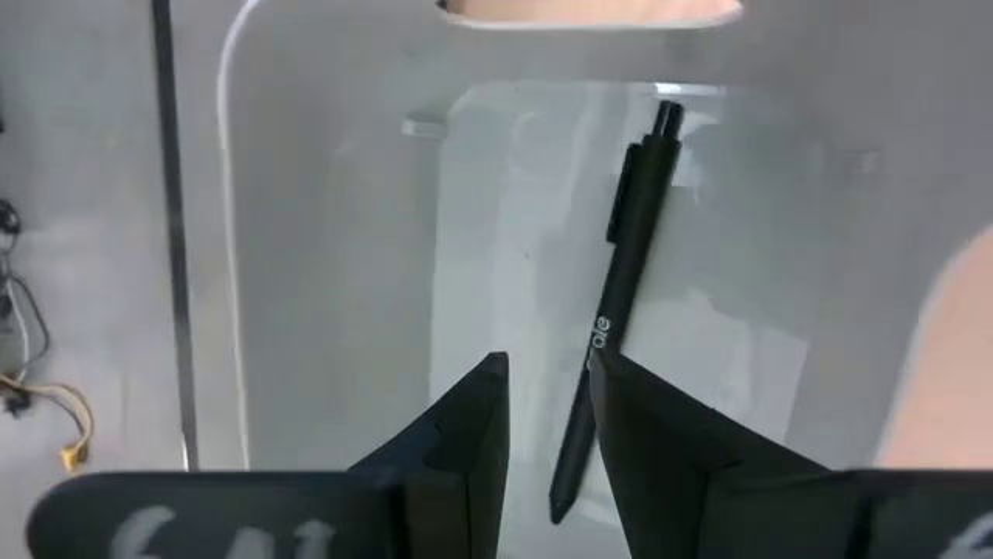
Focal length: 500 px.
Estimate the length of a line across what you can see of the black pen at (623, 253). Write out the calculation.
Actual size ~ 14.2 cm
Endpoints: (549, 502), (668, 102)
Apparent size = sqrt((668 - 549)**2 + (502 - 102)**2) = 417 px
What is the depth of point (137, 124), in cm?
152.6
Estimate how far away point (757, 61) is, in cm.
13.6
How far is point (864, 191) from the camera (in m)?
0.133
